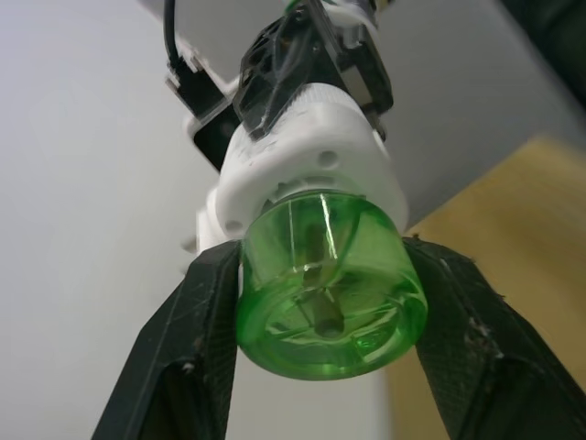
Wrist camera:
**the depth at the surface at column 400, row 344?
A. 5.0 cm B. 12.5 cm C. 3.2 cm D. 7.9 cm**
D. 7.9 cm

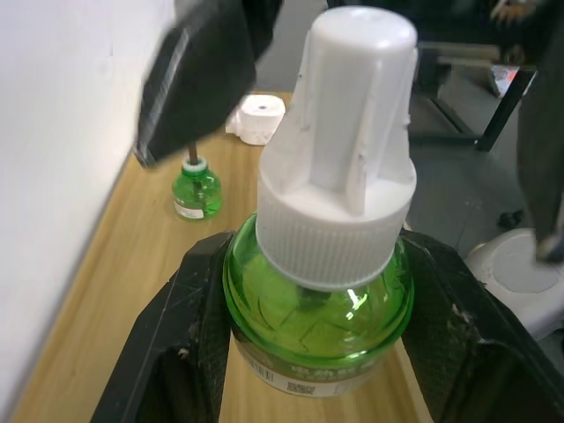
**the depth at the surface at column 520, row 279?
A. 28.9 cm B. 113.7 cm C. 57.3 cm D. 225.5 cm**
A. 28.9 cm

